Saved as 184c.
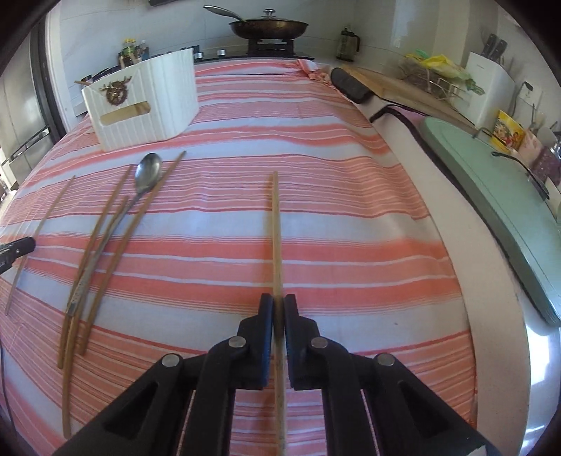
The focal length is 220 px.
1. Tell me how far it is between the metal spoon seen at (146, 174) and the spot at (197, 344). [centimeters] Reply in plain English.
Estimated: 16.9 centimeters.
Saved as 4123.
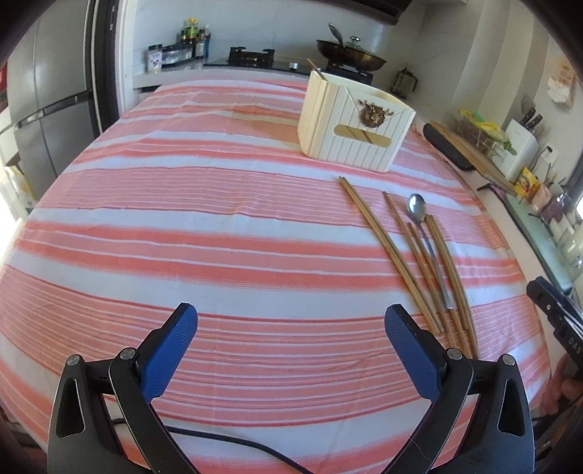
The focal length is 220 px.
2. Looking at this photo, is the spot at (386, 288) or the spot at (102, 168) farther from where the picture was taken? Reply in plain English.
The spot at (102, 168) is deeper.
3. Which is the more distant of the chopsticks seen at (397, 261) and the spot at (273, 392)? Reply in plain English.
The farther one is the chopsticks seen at (397, 261).
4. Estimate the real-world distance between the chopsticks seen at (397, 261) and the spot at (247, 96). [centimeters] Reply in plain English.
It's about 52.9 centimeters.
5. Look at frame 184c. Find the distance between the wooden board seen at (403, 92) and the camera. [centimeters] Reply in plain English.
About 23.6 centimeters.
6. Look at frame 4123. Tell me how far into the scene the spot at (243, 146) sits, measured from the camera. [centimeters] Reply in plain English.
31.2 centimeters from the camera.
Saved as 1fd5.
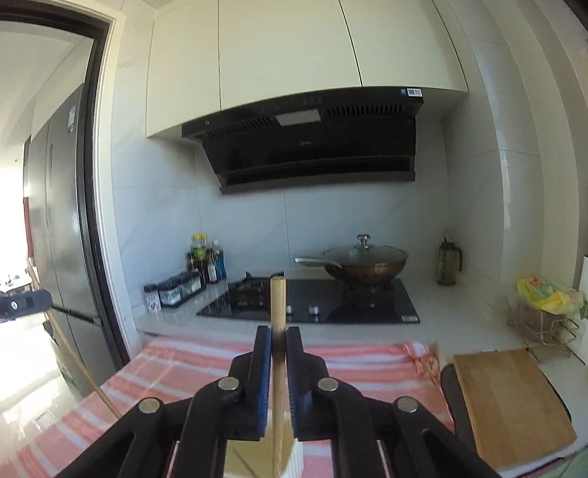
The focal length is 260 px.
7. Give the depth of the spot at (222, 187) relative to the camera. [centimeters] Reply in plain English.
That's 116.6 centimeters.
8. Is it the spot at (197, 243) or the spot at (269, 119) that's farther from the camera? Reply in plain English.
It's the spot at (197, 243).
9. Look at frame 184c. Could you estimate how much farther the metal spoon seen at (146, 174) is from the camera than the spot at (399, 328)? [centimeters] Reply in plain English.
About 6.8 centimeters.
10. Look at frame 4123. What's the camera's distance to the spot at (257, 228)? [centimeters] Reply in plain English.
Depth: 21.7 centimeters.
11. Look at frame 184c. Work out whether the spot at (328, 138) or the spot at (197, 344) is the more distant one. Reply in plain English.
the spot at (328, 138)
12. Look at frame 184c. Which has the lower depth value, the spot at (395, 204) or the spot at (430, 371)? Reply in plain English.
It's the spot at (430, 371).
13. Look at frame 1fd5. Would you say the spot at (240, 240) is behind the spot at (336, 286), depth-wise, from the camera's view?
Yep
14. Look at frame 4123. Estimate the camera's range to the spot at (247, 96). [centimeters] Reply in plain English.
Looks like 48.9 centimeters.
